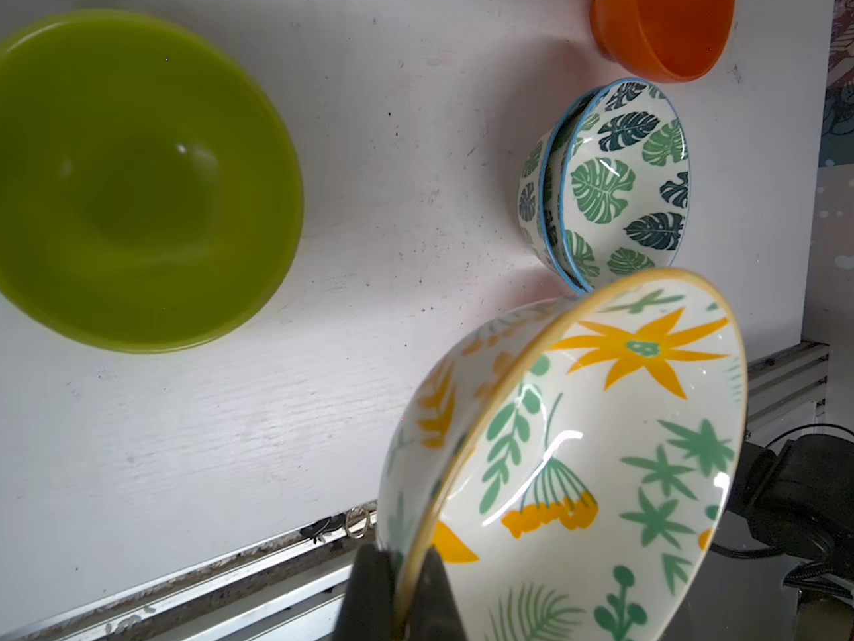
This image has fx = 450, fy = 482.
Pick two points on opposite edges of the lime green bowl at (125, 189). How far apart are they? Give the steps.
Real span ≈ 10.8 cm
Edge pixels: (30, 315), (216, 50)
Apparent span = √((216 - 30)² + (315 - 50)²) = 324 px
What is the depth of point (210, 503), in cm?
24.0
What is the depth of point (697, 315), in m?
0.116
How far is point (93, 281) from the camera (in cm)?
18.5
